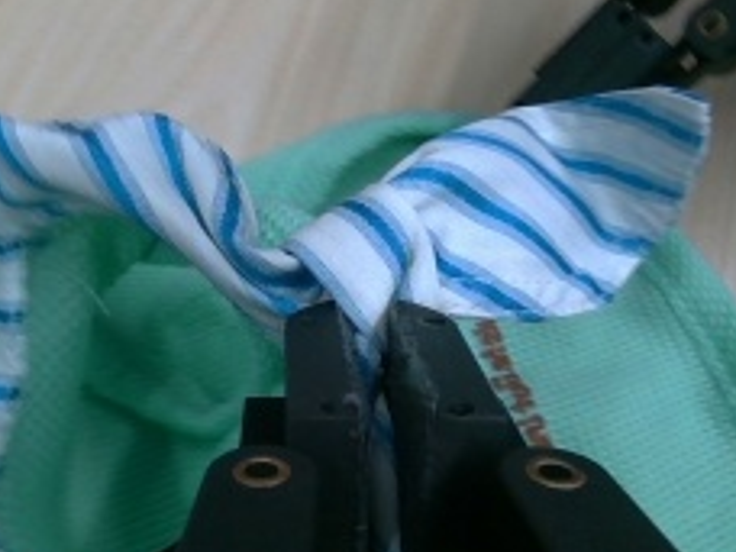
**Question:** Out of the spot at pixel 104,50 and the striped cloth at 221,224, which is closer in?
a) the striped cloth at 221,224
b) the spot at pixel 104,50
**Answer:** a

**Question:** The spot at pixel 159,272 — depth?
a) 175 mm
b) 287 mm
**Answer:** a

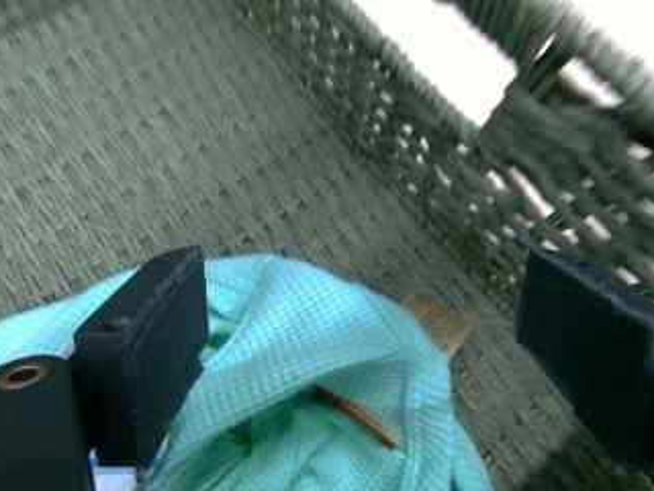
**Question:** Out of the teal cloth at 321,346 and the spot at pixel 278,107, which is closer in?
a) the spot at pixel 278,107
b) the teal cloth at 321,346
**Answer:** b

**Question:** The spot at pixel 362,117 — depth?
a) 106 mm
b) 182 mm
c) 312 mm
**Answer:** b

